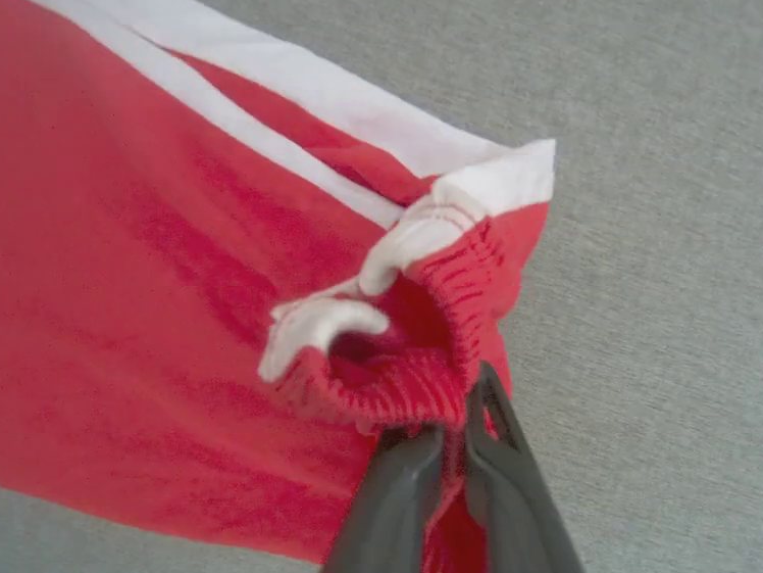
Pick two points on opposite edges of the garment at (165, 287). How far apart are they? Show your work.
True size ≈ 18.2 cm
Endpoints: (85, 511), (257, 32)
Apparent size = √((257 − 85)² + (511 − 32)²) = 509 px
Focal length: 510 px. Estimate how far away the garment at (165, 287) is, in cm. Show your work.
Distance from the camera = focal length × true size ÷ apparent size = 510 × 18.2 ÷ 509 = 18.2 cm
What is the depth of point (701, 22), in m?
0.19
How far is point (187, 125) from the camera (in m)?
0.16
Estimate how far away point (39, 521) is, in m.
0.19
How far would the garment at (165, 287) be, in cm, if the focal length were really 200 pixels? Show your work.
Distance from the camera = focal length × true size ÷ apparent size = 200 × 18.2 ÷ 509 = 7.2 cm
